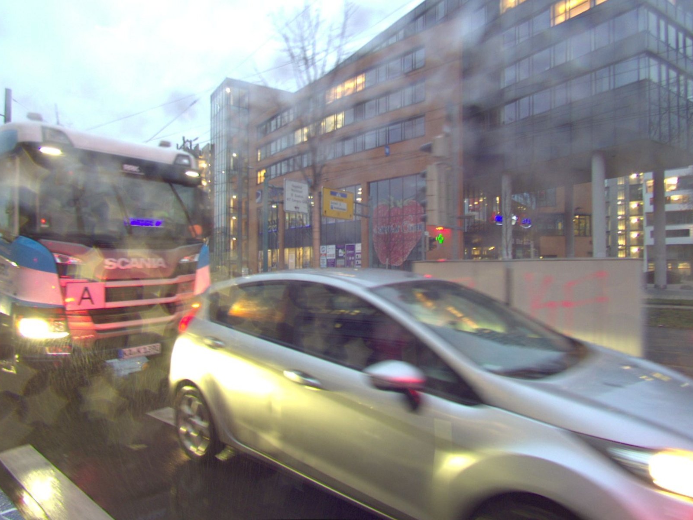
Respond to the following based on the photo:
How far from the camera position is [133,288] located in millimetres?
4865

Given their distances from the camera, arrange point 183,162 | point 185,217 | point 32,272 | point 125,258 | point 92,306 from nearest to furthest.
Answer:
point 32,272 → point 92,306 → point 125,258 → point 183,162 → point 185,217

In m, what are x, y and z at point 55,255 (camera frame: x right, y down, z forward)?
(-3.09, -0.05, 4.38)

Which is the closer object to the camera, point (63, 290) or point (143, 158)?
point (63, 290)

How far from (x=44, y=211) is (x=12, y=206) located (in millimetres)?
1103

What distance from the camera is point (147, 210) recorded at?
6.18m

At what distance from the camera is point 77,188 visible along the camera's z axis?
6114mm

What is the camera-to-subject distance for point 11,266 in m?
4.26

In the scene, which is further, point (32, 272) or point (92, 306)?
point (92, 306)

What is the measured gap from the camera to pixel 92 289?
15.0 feet

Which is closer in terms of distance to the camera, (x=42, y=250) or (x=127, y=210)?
(x=42, y=250)

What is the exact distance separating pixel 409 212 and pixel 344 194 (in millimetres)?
10391

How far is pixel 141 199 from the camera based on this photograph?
19.9 ft

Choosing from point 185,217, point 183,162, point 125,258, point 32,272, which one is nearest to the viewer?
point 32,272

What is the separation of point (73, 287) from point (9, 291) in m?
0.64

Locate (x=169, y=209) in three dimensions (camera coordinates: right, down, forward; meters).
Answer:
(-2.76, -0.76, 6.55)

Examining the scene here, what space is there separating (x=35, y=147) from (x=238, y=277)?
9.28 ft

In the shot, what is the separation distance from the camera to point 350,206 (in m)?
33.7

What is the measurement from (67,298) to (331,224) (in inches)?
1097

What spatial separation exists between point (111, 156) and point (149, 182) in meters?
2.03

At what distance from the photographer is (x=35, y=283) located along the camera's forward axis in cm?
419

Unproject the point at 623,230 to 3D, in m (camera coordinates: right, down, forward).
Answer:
(2.60, -0.27, 4.27)

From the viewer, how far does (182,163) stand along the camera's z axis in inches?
223
